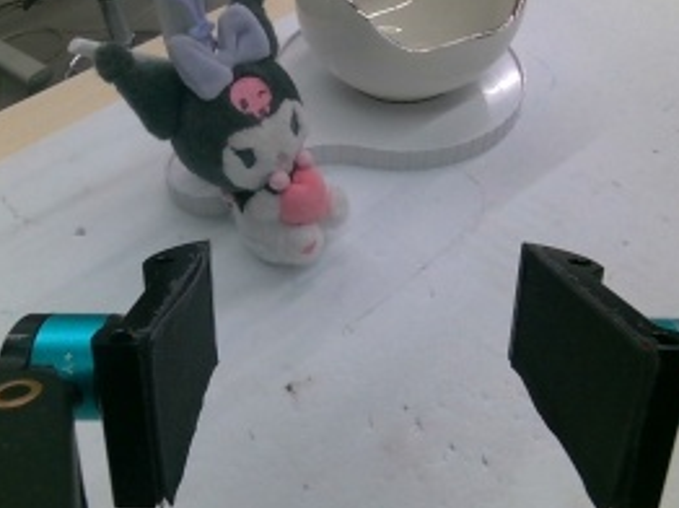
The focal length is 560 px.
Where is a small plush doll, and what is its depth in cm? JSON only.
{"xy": [213, 97], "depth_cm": 23.6}
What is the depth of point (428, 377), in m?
0.256
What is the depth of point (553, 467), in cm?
22.9
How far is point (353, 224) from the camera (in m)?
0.314
